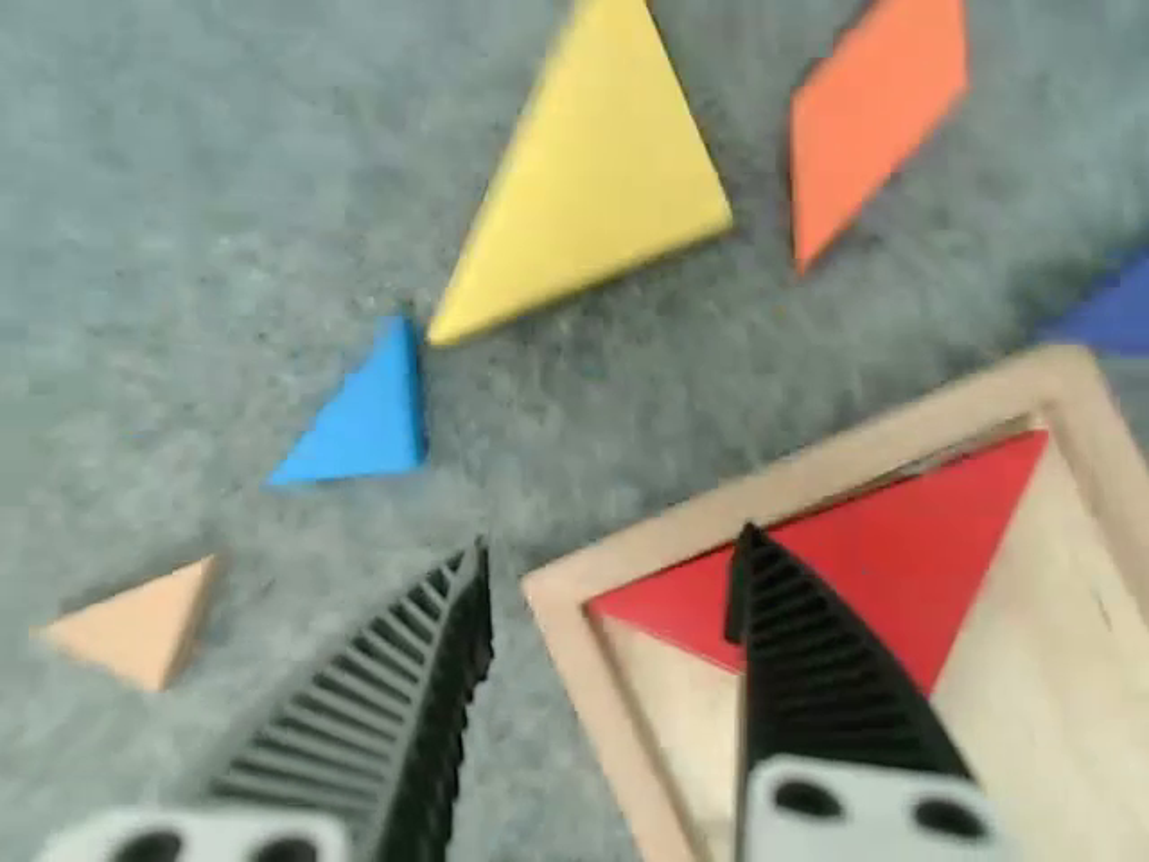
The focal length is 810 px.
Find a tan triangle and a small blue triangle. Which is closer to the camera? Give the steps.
Tan triangle: pixel (142, 624), depth ≈ 16.4 cm
Small blue triangle: pixel (359, 422), depth ≈ 14.2 cm
Compare the depths: 14.2 < 16.4
Closer: small blue triangle
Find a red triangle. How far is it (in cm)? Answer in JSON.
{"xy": [898, 537], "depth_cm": 13.3}
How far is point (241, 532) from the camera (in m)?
0.17
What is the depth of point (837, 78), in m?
0.12
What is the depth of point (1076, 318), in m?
0.13
